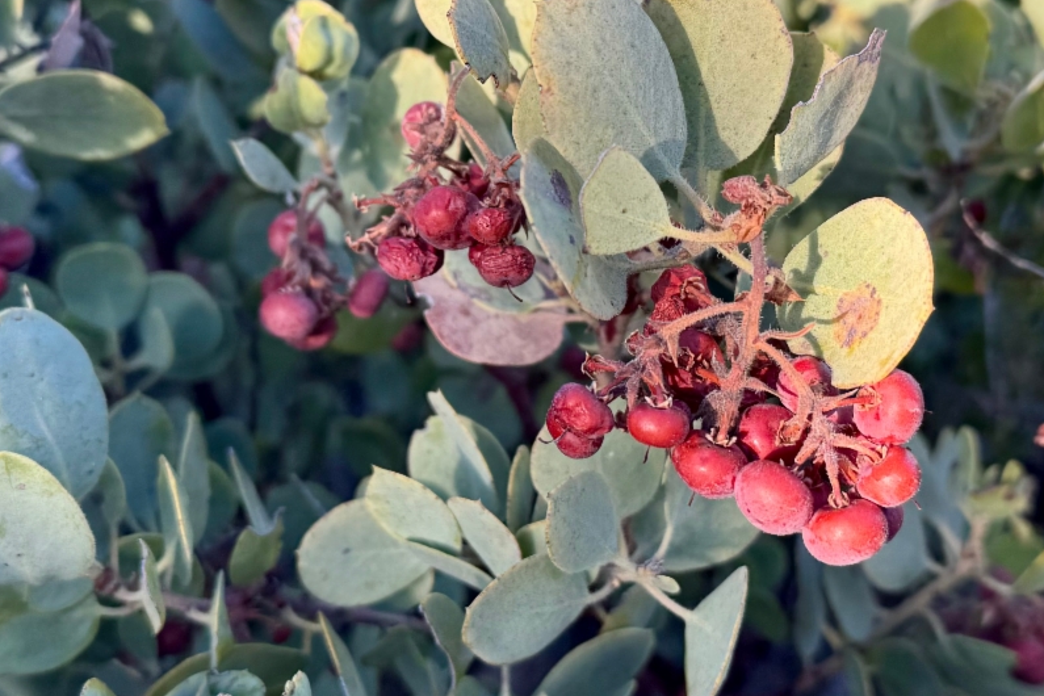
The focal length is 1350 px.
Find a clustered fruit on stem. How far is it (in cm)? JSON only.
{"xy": [751, 403], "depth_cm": 19.0}
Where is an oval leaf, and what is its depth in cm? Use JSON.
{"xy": [862, 288], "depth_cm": 16.9}
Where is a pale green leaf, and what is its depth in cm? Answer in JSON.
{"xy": [721, 57], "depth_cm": 18.1}
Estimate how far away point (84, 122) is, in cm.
25.2
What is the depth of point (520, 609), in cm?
20.2
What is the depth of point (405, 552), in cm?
22.4
